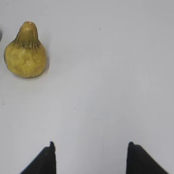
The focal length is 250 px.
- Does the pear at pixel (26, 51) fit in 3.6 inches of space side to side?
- Yep
